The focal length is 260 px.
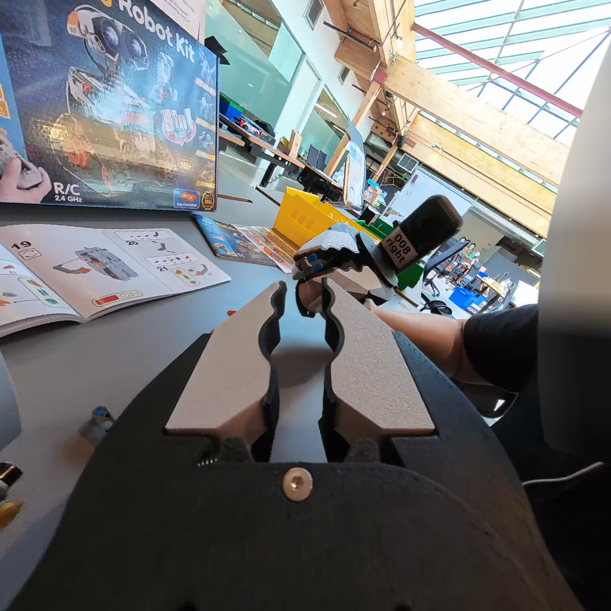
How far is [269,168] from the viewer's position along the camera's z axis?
128.29 inches

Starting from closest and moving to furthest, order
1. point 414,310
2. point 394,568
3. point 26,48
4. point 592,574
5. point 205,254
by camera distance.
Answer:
point 394,568 < point 592,574 < point 26,48 < point 205,254 < point 414,310

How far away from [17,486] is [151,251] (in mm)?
250

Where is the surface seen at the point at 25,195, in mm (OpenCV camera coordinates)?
(-257, -101, 235)

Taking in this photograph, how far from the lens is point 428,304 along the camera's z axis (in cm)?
111.0

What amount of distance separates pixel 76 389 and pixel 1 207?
0.221 meters

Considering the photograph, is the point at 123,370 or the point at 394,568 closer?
the point at 394,568

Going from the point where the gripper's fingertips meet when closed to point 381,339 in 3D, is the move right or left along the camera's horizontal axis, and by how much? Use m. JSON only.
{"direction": "right", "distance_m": 0.028}

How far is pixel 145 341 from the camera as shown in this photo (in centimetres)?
21.7

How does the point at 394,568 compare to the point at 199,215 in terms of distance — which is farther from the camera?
the point at 199,215

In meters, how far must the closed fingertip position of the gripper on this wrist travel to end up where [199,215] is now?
0.389

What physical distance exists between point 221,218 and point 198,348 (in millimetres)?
490

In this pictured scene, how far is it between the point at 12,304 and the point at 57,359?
43mm

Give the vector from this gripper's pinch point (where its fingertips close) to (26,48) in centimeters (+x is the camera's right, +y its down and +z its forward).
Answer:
(-23.1, -19.9, 6.0)

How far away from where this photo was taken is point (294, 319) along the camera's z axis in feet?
1.209

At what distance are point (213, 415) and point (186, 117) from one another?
1.446 feet

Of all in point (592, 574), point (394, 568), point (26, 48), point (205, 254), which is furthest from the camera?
point (205, 254)

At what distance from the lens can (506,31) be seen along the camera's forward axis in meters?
4.735

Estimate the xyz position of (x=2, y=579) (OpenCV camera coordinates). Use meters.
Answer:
(-0.121, 0.109, 0.102)

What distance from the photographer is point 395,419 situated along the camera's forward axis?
0.215ft

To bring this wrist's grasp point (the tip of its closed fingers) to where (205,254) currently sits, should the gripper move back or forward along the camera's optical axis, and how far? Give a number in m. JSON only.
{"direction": "forward", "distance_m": 0.227}

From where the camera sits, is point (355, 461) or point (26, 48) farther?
point (26, 48)

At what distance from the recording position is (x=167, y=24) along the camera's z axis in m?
0.309

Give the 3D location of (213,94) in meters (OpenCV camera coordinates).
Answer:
(-0.143, -0.326, 0.397)

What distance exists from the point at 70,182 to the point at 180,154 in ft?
0.500

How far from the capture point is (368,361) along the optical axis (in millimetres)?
82

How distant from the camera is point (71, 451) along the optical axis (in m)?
0.140
